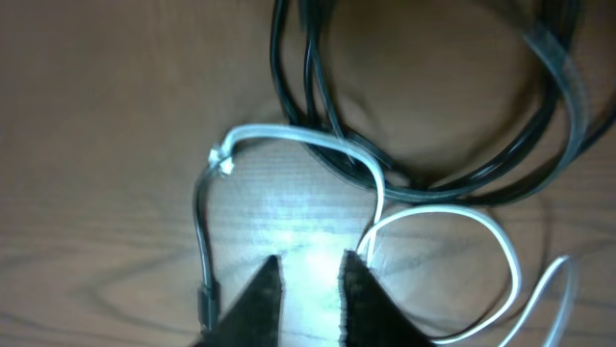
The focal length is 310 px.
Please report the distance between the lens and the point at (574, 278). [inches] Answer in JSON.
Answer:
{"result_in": 7.8}
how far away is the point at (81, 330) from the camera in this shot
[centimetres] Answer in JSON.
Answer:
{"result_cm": 25.4}
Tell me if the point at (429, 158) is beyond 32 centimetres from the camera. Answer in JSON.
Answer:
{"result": false}
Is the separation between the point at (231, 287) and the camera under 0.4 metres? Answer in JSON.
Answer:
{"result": true}
